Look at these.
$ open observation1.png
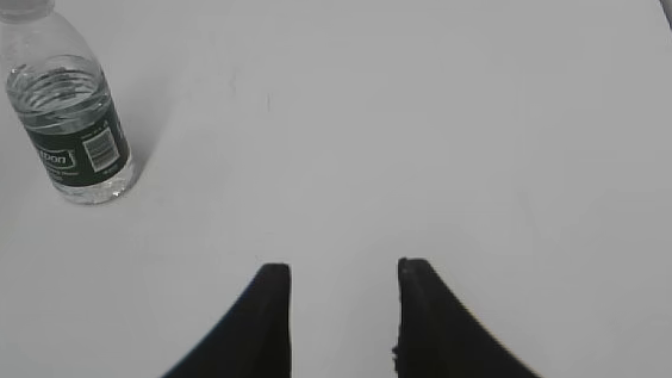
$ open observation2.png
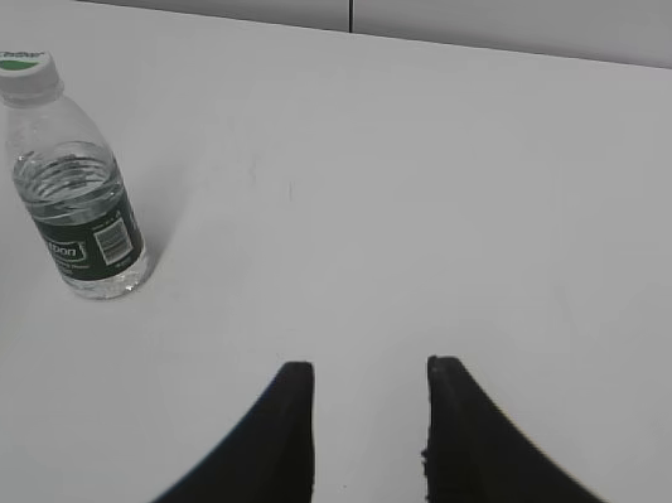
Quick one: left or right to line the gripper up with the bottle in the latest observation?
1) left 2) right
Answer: 1
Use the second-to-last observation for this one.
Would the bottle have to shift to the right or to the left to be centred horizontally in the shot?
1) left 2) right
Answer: 2
